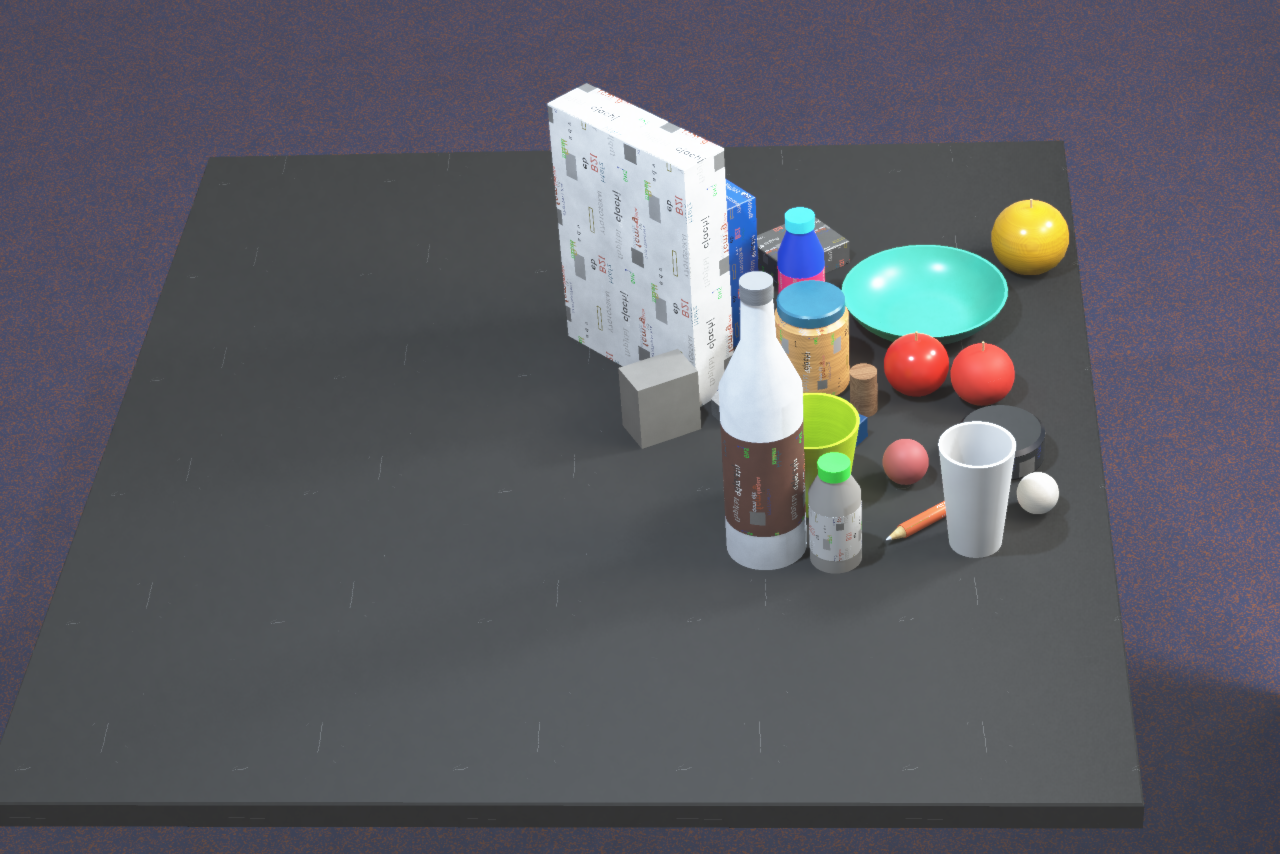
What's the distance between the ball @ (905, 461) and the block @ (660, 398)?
Approx. 0.25 metres
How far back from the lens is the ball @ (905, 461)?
Approx. 2.62 metres
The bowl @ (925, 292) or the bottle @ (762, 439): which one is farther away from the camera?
The bowl
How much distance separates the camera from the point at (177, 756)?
Approx. 2.40 metres
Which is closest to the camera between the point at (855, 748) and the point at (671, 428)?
The point at (855, 748)
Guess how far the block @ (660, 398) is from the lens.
Approx. 2.70 metres
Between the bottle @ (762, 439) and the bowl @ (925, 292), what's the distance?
Approx. 0.50 metres
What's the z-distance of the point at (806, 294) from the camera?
Approx. 2.74 metres
